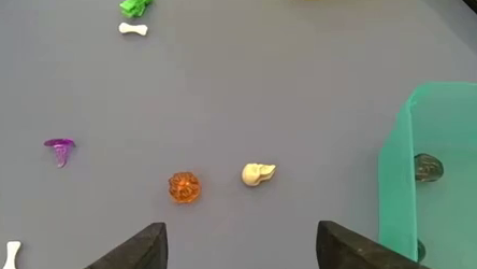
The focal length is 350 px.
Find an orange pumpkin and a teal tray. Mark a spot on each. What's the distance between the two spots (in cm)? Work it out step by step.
Orange pumpkin: at (183, 187), depth ≈ 25.8 cm
Teal tray: at (468, 186), depth ≈ 24.6 cm
Offset across the image ≈ 20.3 cm
Depth offset = 25.8 − 24.6 = 1.2 cm
Distance = √(offset across the image² + depth offset²) = √(20.3² + 1.2²) = 20.3 cm
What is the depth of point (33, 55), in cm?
31.9
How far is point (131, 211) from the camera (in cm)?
26.6
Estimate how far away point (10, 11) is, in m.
0.338
